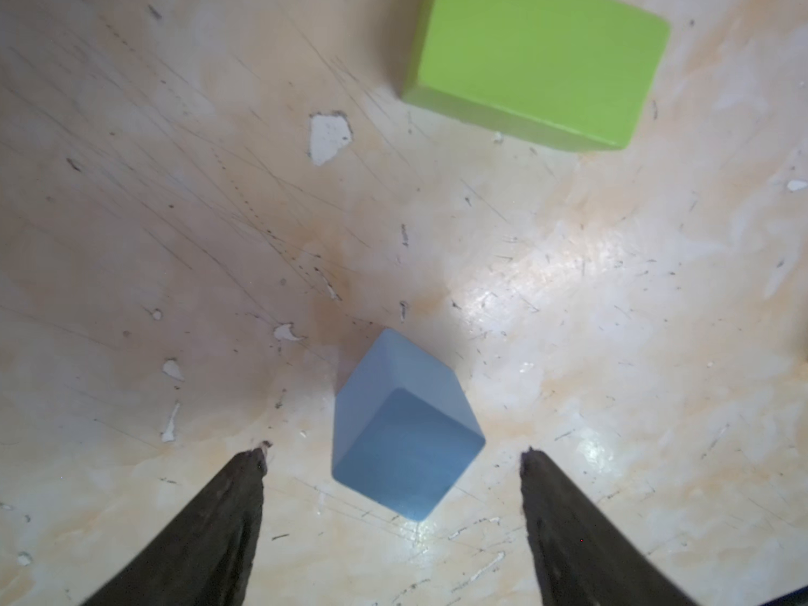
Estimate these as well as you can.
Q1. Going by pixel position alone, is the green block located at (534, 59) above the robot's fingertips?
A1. Yes.

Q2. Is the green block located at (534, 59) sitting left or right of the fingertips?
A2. Right.

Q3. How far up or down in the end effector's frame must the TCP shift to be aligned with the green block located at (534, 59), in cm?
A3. 9.0 centimetres up.

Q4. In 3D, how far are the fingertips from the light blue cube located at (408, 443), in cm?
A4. About 1.4 centimetres.

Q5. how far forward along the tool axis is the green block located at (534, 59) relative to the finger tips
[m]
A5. About 0.020 metres.

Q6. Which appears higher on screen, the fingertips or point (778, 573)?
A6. The fingertips.

